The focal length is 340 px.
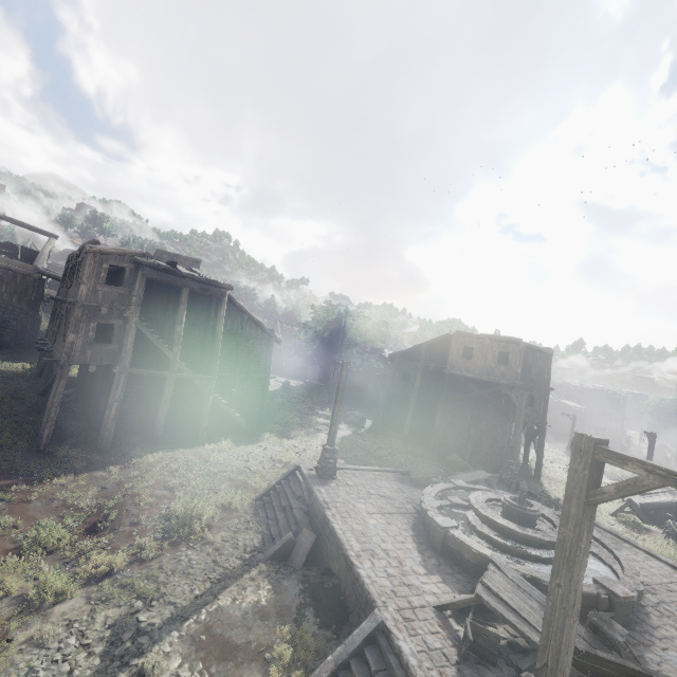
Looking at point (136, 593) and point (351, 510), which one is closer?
point (136, 593)

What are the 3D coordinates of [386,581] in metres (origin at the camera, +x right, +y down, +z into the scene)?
(1.17, 5.91, 8.24)

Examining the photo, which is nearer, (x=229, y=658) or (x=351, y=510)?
(x=229, y=658)

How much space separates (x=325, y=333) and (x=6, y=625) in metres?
30.2

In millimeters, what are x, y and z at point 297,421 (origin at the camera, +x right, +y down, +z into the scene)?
(-3126, 6374, 25984)

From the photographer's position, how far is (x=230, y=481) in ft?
49.9

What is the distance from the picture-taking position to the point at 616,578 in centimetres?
930

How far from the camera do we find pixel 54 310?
68.2 ft

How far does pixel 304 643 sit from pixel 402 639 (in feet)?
9.01

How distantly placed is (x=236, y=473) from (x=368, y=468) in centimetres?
637

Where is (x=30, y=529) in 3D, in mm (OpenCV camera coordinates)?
(-9743, 6033, 10695)

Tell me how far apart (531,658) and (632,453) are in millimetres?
77182

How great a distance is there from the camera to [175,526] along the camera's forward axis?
11.2 metres

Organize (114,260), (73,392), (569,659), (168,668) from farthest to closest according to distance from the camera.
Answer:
(73,392) > (114,260) > (168,668) > (569,659)

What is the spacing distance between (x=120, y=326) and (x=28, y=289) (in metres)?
14.0

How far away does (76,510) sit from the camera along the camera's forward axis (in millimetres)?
12094

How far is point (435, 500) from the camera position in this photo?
1229cm

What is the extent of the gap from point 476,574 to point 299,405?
80.2 ft

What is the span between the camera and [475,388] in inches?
987

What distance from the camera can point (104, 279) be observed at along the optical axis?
16.1 m

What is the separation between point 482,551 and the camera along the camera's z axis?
8.95 m

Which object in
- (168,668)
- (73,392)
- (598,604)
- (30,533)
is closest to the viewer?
(168,668)

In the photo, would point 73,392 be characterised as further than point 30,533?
Yes
